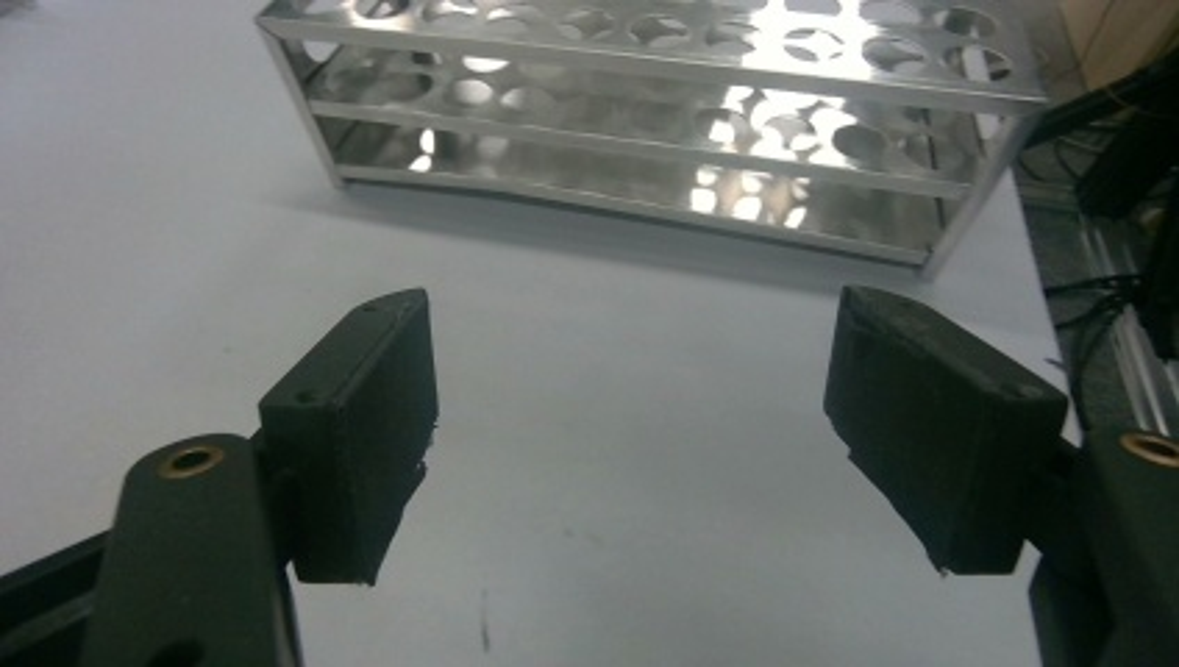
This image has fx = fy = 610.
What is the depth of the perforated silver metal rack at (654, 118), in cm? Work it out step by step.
Real span: about 23.9 cm
Edge pixels: (312, 133), (1019, 133)
Span in pixels = 1019 - 312 = 707 px
Distance = focal length * real span / span in pixels = 610 * 23.9 / 707 = 20.6 cm
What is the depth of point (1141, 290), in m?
1.043
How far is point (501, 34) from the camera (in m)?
0.190
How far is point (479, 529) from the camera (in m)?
0.171
